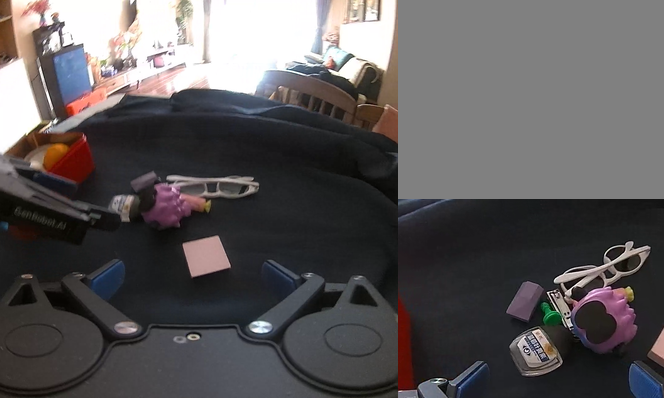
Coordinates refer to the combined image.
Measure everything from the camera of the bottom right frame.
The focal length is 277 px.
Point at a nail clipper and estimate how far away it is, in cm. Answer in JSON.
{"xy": [560, 308], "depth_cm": 25.0}
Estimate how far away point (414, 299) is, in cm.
25.1
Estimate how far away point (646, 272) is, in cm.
29.8
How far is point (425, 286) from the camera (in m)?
0.261
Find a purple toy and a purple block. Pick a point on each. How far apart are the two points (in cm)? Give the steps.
Purple toy: at (605, 325), depth ≈ 20.2 cm
Purple block: at (525, 300), depth ≈ 24.7 cm
Gap across the image ≈ 6.7 cm
Depth gap = 24.7 − 20.2 = 4.5 cm
Straight-line distance = √(gap across the image² + depth gap²) = √(6.7² + 4.5²) = 8.1 cm
